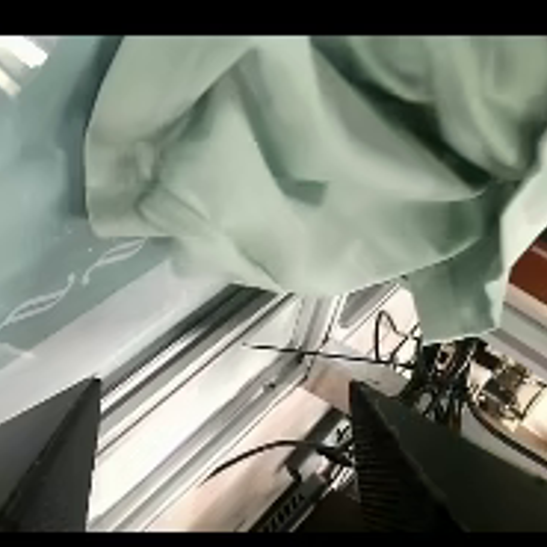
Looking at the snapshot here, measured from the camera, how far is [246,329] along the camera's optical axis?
339mm

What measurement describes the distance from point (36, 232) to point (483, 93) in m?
0.147

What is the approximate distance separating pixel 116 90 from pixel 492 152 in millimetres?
136

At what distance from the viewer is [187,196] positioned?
240mm

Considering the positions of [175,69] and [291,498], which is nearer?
[175,69]

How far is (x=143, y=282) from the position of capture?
25.6 centimetres

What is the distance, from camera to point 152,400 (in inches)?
11.43

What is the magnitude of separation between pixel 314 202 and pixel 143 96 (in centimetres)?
9.9

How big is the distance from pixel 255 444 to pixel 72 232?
1.155 feet

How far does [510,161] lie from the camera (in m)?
0.256

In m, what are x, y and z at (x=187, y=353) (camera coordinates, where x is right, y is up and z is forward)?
(-0.037, -0.035, 0.309)

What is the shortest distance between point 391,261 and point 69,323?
0.144m

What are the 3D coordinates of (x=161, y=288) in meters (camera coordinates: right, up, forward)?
(-0.043, -0.006, 0.270)

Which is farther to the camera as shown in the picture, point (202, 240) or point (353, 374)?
point (353, 374)

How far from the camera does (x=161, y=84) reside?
0.202 metres

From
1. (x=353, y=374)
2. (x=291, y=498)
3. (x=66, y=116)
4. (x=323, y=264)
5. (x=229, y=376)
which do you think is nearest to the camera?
(x=66, y=116)

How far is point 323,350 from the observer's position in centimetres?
48.5

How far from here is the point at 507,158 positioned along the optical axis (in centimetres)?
25.5

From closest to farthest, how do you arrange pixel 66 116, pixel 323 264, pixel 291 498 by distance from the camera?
1. pixel 66 116
2. pixel 323 264
3. pixel 291 498

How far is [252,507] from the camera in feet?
2.139

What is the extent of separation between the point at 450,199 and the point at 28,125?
0.523 ft

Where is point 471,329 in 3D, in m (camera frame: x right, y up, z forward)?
(0.090, -0.026, 0.329)

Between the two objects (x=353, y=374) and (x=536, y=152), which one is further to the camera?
(x=353, y=374)
